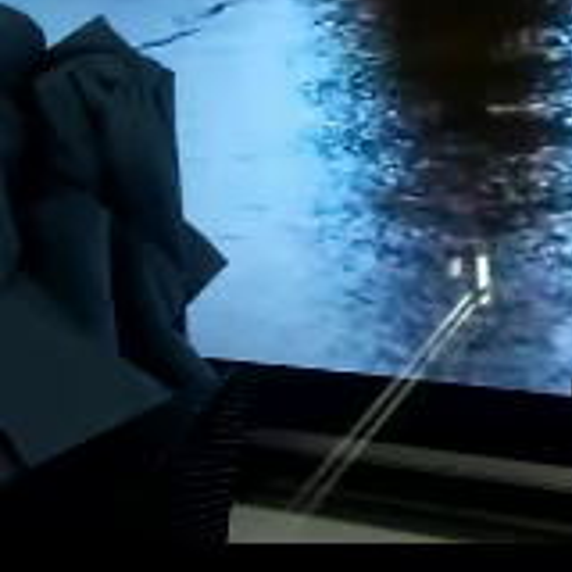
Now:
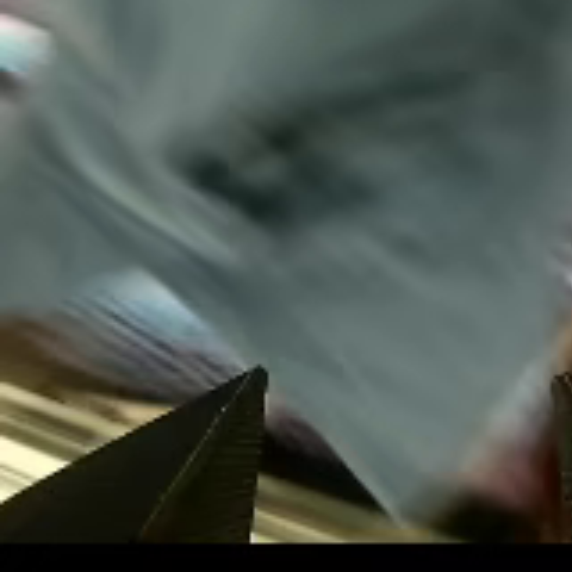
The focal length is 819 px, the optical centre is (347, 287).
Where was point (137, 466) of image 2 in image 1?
on the gripper
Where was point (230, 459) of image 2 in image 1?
on the gripper
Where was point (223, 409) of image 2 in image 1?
on the gripper
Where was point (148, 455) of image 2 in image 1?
on the gripper
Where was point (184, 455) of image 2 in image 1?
on the gripper
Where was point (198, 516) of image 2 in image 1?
on the gripper
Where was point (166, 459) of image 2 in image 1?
on the gripper
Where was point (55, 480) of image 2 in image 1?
on the gripper
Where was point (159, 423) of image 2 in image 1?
on the gripper
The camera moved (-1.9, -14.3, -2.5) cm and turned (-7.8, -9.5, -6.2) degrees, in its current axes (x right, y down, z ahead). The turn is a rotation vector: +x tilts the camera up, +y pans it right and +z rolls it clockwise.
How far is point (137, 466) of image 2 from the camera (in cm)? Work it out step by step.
Same point in image 1: it moves with the camera, so can't triangulate
Depth ≈ 11.7 cm
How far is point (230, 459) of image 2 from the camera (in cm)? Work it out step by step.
Same point in image 1: it moves with the camera, so can't triangulate
Depth ≈ 14.5 cm
